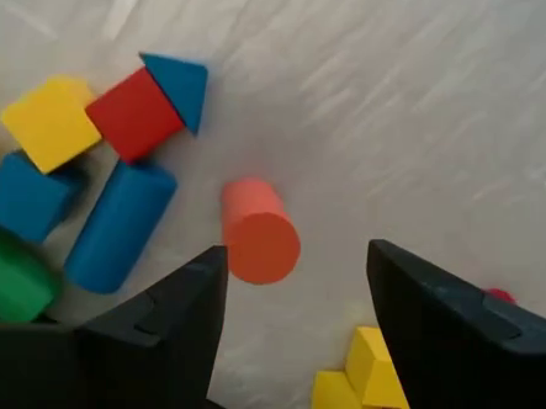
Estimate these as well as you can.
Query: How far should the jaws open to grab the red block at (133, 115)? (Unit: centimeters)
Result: 2.9 centimetres
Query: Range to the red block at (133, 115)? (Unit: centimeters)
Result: 15.9 centimetres
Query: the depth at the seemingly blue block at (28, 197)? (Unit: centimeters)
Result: 16.5 centimetres
